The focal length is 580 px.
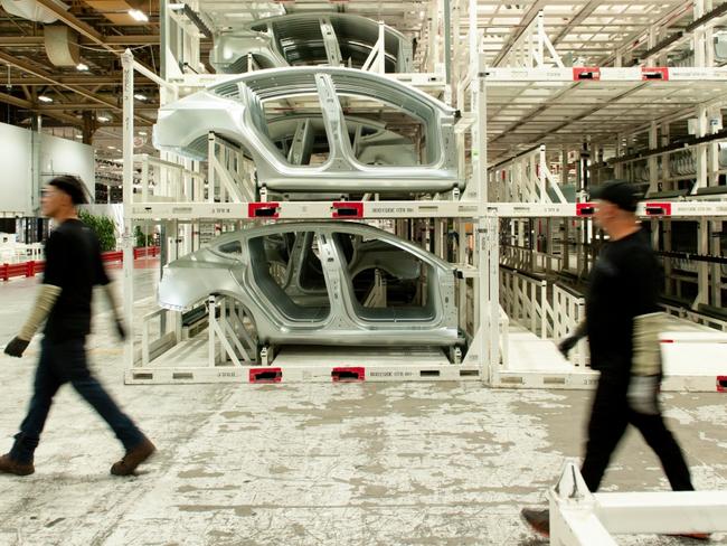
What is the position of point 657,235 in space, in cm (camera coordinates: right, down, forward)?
(413, -53, 810)

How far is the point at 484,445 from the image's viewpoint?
3.56m

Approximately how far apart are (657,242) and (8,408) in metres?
7.98

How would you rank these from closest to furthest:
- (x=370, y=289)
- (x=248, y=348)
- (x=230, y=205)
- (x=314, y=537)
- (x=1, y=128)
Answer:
1. (x=314, y=537)
2. (x=230, y=205)
3. (x=248, y=348)
4. (x=370, y=289)
5. (x=1, y=128)

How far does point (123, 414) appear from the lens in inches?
123

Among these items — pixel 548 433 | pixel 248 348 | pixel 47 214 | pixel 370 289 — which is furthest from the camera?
pixel 370 289

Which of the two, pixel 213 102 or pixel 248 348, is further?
pixel 248 348

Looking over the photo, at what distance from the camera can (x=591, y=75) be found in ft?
16.5

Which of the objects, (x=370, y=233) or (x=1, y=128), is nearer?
(x=370, y=233)

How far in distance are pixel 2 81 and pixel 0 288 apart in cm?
796

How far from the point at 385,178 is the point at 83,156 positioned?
20651 mm

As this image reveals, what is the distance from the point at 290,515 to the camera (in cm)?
271

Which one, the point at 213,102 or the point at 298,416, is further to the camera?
the point at 213,102

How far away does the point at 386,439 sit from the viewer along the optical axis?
12.1 feet

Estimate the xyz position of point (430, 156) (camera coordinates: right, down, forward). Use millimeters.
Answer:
(627, -1101, 5430)

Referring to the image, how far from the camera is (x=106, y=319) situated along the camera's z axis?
8570 millimetres

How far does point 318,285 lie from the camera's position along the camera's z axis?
702 cm

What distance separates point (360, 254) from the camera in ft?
19.5

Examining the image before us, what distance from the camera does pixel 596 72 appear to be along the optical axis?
505 centimetres

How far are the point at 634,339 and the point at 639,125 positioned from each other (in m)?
6.87

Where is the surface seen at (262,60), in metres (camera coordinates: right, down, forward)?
(-1.12, -2.34, 6.36)

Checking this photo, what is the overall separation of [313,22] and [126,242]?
3.33 metres

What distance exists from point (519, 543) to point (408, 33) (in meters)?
7.07
